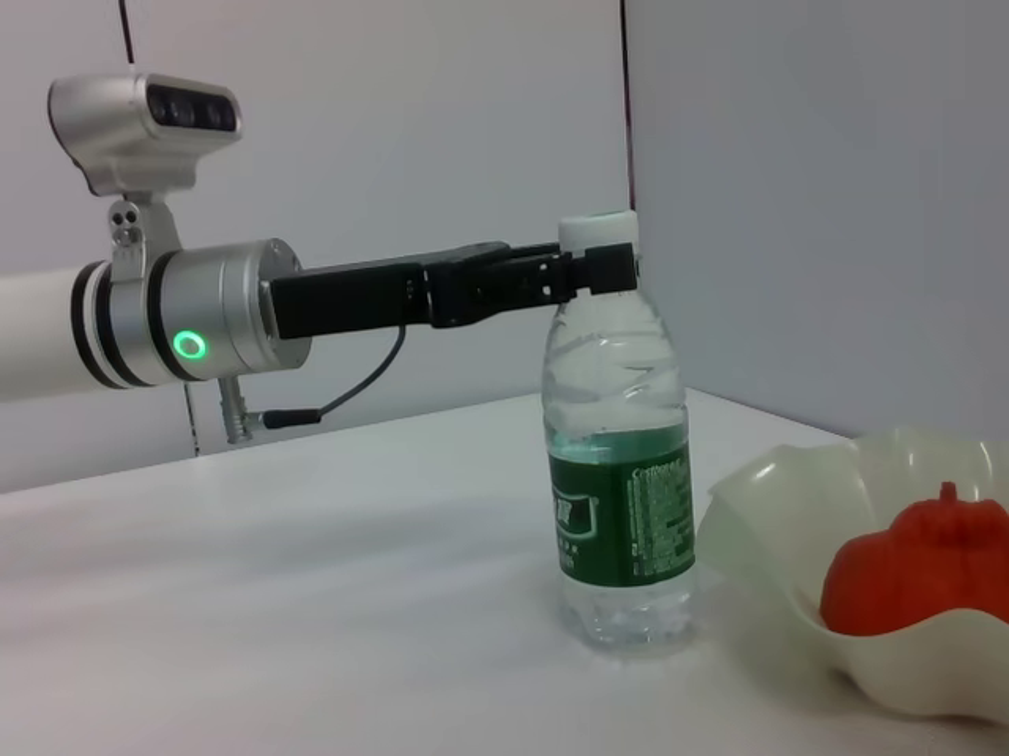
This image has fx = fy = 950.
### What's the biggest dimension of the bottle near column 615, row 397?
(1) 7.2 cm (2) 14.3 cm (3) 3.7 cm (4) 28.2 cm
2

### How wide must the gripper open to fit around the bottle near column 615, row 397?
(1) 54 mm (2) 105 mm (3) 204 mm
1

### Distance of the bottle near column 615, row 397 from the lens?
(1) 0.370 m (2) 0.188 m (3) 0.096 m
1

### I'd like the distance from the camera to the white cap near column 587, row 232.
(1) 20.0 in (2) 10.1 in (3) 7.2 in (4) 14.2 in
4

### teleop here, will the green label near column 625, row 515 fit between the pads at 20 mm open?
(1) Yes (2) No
2

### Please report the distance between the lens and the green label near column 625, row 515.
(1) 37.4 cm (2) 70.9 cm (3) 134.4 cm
1

